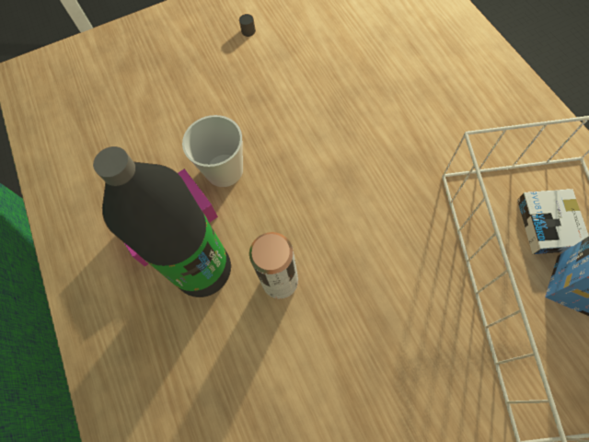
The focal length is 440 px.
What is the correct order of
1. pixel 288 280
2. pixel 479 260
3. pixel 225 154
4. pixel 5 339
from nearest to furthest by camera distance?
pixel 288 280, pixel 479 260, pixel 225 154, pixel 5 339

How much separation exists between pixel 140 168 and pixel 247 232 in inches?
11.52

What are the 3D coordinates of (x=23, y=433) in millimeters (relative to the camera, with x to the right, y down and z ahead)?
(-488, 382, 787)

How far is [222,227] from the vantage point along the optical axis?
0.68 meters

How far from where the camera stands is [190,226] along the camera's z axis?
0.46 metres

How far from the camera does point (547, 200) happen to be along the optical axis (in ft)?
2.10

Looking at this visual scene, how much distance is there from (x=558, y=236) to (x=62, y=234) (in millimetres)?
744

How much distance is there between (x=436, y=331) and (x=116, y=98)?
2.187 ft

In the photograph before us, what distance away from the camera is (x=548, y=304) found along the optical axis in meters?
0.61

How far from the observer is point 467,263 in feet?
2.07

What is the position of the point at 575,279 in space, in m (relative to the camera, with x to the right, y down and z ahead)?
(0.347, 0.072, 0.540)

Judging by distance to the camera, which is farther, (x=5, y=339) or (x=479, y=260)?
(x=5, y=339)

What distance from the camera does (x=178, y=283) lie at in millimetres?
568

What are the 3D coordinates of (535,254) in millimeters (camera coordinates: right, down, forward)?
(350, 49, 636)

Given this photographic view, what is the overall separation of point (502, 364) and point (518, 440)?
0.09m

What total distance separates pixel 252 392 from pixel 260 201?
283 mm

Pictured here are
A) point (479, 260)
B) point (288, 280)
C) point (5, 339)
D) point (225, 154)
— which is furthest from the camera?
point (5, 339)

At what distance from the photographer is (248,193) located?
701mm

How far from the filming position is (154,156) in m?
0.74

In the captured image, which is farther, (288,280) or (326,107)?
(326,107)

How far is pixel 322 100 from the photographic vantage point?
76.5 centimetres

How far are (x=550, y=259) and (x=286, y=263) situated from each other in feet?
1.30

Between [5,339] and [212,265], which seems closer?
[212,265]
